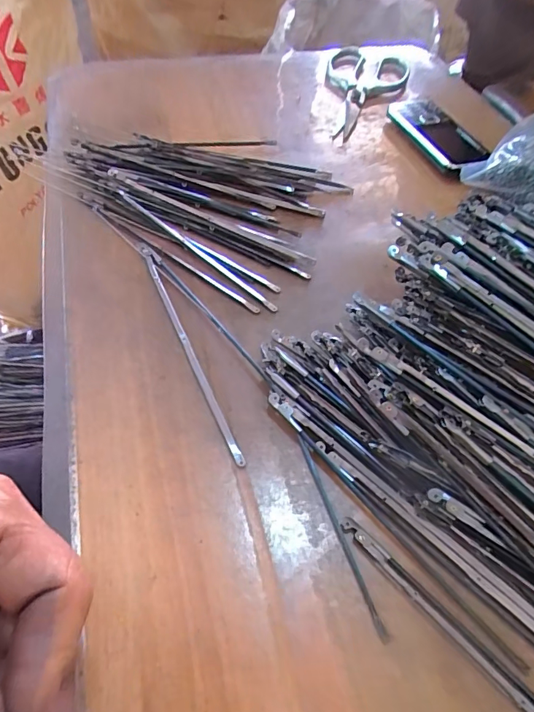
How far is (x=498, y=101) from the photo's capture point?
1.731 feet

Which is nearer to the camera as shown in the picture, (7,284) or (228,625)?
(228,625)

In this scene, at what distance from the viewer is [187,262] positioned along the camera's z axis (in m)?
0.330

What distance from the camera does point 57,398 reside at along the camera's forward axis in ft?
0.854

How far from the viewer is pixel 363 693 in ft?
0.612

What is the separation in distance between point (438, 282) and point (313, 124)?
0.305 metres

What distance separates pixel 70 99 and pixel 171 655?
1.694ft

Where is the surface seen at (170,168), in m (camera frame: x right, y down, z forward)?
(-0.085, -0.165, 0.390)

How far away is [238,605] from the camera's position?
205mm

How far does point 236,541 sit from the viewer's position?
0.221 metres

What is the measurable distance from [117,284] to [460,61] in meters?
0.892

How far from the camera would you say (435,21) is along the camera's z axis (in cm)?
79.5

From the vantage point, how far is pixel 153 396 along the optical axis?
267 millimetres

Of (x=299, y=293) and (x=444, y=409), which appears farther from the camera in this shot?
(x=299, y=293)

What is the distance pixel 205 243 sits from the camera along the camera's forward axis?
13.50 inches

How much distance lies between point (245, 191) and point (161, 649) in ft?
1.082

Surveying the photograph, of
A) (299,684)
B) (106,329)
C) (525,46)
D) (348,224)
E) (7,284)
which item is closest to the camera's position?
(299,684)

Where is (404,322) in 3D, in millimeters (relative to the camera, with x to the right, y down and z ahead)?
(78, -19, 250)

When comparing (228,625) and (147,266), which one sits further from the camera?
(147,266)

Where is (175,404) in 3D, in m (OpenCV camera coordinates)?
(-0.055, 0.029, 0.264)

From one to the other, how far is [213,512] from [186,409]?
0.063m

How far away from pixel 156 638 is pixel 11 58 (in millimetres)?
849

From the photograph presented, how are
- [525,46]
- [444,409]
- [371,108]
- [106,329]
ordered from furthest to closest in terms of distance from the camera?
[525,46] > [371,108] > [106,329] > [444,409]
